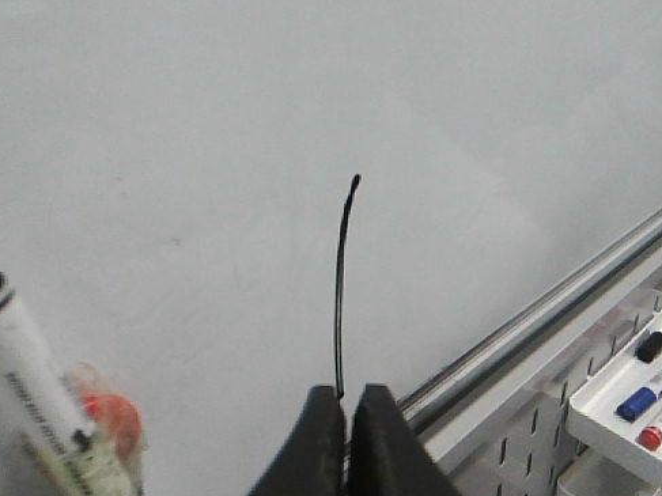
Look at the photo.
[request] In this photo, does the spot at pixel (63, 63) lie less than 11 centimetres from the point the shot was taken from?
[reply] No.
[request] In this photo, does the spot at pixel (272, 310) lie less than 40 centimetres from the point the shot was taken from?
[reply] Yes.
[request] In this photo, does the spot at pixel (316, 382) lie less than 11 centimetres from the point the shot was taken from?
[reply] No.
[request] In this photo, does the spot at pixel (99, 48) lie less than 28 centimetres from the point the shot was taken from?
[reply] Yes.
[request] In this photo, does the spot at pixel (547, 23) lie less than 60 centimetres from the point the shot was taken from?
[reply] Yes.
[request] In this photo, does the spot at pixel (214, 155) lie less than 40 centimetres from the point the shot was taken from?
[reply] Yes.
